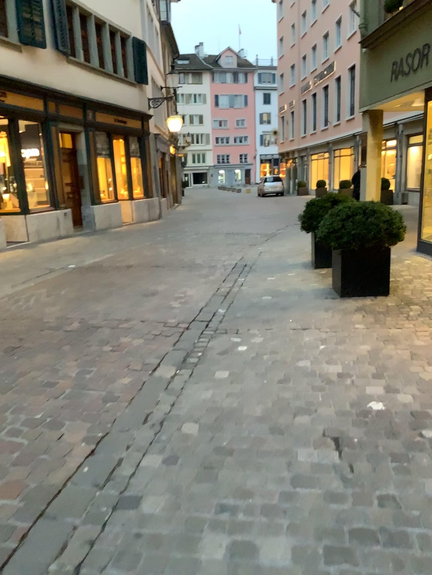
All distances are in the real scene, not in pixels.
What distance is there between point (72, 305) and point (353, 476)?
353 cm

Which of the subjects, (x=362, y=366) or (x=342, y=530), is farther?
(x=362, y=366)

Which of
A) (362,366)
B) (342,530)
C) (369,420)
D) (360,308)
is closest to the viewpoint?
(342,530)

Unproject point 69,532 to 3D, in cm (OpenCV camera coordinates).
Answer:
(-55, 95, 181)

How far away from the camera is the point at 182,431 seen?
2496mm

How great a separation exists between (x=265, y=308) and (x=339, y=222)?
1.20 metres

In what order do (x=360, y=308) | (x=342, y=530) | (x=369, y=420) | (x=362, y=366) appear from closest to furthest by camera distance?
(x=342, y=530) < (x=369, y=420) < (x=362, y=366) < (x=360, y=308)

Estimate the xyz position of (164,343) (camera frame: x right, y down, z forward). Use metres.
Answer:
(-0.41, 0.50, 3.83)

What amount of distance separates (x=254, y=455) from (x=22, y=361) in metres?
2.00

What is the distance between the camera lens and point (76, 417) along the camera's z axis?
105 inches

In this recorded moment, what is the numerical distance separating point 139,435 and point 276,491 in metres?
0.82

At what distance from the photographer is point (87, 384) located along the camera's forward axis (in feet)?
10.1

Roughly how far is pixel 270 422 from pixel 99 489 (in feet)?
3.08

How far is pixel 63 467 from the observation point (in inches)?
87.3

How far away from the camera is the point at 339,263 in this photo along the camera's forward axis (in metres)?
4.99

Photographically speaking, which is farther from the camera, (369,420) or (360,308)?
(360,308)

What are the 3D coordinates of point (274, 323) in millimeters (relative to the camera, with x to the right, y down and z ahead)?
(529, 377, 4238)

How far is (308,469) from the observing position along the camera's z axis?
211cm

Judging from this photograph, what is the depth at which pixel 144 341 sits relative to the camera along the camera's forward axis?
3.88m

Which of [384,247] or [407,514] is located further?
[384,247]

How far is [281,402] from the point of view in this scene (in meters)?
2.75

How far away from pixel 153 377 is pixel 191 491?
1.26 m

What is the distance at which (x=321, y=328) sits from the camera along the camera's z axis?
402 cm
